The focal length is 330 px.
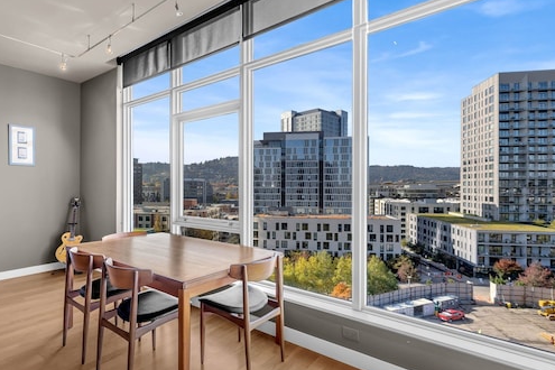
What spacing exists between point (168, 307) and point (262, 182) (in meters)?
1.42

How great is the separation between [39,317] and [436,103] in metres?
3.90

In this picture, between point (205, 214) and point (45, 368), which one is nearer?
point (45, 368)

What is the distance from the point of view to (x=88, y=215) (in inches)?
190

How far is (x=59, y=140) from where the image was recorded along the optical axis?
475cm

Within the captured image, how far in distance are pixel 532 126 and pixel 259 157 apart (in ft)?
6.43

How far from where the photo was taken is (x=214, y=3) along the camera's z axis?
3.08 metres

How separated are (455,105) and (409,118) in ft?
0.91

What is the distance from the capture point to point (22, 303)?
3332 mm

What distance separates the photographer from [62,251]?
451 centimetres

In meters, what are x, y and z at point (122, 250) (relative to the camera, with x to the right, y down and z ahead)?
(-1.23, 0.52, 2.49)

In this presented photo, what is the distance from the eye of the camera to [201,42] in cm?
342

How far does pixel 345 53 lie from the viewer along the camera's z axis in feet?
8.53

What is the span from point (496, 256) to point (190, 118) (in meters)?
3.09

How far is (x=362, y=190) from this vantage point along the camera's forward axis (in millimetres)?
2432

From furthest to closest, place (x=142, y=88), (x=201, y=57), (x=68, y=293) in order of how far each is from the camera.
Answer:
(x=142, y=88), (x=201, y=57), (x=68, y=293)

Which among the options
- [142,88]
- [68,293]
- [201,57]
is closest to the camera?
[68,293]

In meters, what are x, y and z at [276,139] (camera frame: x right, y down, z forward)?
(-0.02, -0.41, 2.97)

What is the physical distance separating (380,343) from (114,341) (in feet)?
6.82

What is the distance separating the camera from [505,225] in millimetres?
2028

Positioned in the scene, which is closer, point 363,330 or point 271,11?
point 363,330

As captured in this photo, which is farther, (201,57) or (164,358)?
(201,57)

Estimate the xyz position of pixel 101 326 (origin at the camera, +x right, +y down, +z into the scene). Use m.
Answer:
(-1.16, 0.93, 2.04)
